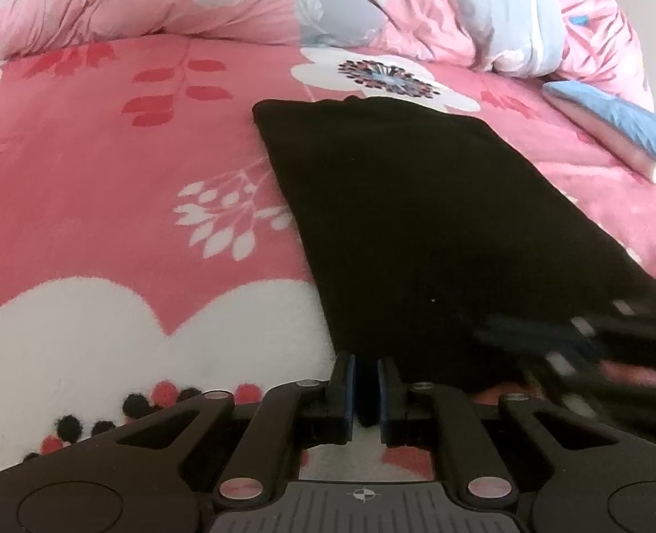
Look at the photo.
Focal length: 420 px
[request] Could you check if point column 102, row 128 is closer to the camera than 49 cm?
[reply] yes
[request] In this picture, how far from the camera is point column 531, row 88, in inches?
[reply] 27.1
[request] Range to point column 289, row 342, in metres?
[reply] 0.174
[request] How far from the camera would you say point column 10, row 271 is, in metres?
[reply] 0.169
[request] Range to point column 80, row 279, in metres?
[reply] 0.176
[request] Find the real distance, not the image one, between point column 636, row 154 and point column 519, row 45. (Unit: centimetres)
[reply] 26.9
